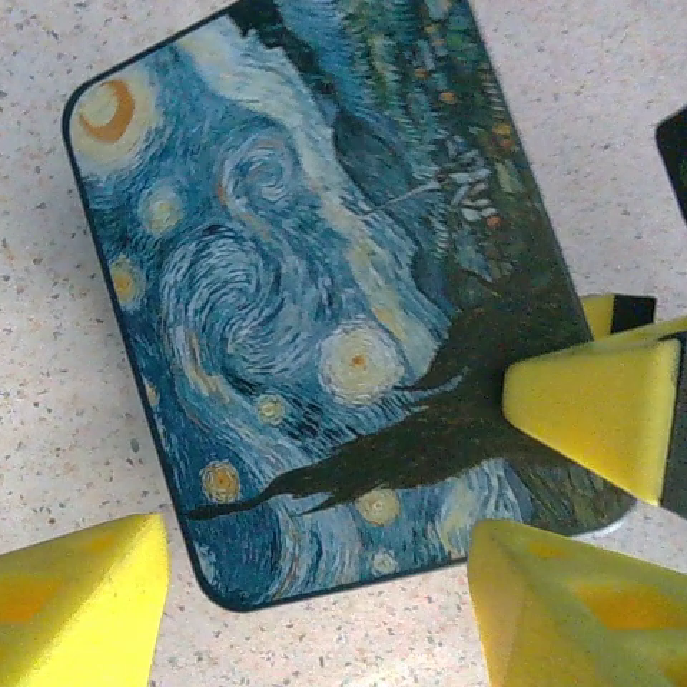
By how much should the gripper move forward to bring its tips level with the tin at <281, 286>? 3.3 inches
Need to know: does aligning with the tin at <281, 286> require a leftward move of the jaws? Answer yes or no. yes
